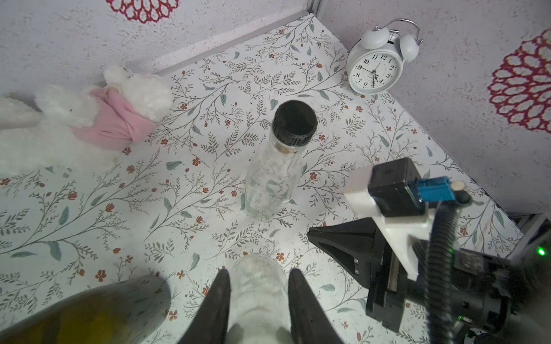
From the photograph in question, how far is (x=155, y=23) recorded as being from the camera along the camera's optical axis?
0.418m

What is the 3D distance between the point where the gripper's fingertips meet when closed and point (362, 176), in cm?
10.6

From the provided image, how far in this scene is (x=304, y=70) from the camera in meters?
0.471

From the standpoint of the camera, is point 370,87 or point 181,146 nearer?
point 181,146

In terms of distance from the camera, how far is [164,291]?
0.304 meters

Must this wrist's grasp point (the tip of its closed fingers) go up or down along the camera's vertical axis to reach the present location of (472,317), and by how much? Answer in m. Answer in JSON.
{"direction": "down", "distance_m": 0.052}

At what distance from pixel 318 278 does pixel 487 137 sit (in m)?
0.471

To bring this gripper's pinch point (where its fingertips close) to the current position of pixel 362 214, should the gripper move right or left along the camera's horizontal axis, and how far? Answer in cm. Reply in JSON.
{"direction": "right", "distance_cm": 7.6}

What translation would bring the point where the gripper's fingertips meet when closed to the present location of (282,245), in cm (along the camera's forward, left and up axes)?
(24.5, -3.5, -7.6)

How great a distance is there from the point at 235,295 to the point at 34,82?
1.838 ft

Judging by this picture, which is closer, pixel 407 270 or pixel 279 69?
pixel 407 270

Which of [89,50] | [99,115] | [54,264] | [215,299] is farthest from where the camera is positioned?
[89,50]

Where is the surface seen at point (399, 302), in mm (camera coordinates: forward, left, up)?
(171, -122, -111)

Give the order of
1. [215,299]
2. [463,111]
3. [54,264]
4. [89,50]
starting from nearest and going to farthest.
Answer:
[215,299] < [54,264] < [89,50] < [463,111]

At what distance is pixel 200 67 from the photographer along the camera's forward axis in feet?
1.489

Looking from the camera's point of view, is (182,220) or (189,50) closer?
(182,220)

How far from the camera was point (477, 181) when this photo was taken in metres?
0.463

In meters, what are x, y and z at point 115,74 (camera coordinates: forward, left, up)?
(0.313, 0.239, 0.145)

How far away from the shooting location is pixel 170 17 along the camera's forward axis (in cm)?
42.5

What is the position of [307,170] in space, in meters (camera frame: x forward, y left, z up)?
(0.389, -0.091, -0.001)

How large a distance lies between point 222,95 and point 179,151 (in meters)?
0.152

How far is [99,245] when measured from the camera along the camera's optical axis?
0.323 meters

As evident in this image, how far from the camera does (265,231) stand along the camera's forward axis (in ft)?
1.137

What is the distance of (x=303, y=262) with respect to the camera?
33.5cm

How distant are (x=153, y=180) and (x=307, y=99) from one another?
0.361 metres

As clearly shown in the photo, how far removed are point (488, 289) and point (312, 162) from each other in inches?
10.96

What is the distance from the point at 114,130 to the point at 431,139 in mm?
632
